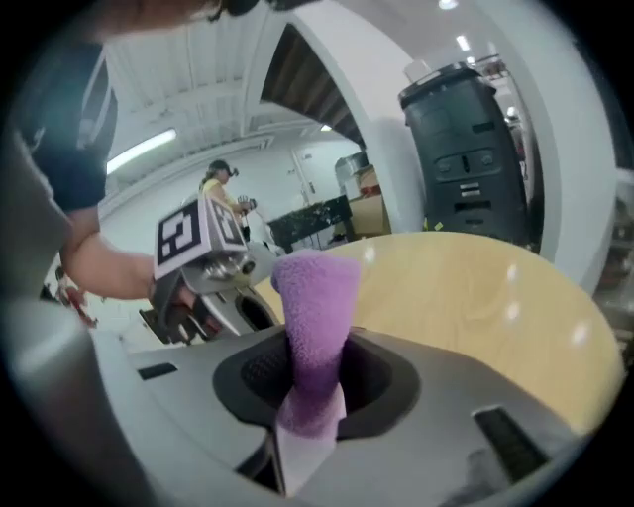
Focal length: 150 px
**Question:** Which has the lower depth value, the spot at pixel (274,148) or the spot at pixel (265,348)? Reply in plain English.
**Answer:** Of the spot at pixel (274,148) and the spot at pixel (265,348), nearest the camera position is the spot at pixel (265,348).

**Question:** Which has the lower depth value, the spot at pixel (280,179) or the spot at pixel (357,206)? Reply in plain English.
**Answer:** Of the spot at pixel (280,179) and the spot at pixel (357,206), nearest the camera position is the spot at pixel (357,206).

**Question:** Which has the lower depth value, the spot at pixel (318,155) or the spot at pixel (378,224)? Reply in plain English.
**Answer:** Of the spot at pixel (318,155) and the spot at pixel (378,224), nearest the camera position is the spot at pixel (378,224).

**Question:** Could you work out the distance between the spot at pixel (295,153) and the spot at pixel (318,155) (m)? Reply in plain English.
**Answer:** distance from the spot at pixel (295,153) to the spot at pixel (318,155) is roughly 0.58 m

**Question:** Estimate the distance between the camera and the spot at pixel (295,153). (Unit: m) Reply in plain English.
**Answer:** The camera's distance to the spot at pixel (295,153) comes out to 3.13 m.

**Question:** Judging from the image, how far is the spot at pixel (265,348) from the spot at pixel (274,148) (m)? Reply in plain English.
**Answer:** The distance separating the spot at pixel (265,348) and the spot at pixel (274,148) is roughly 3.88 m.

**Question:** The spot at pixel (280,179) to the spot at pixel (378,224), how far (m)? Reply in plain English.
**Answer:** Between the spot at pixel (280,179) and the spot at pixel (378,224), the distance is 2.87 m.

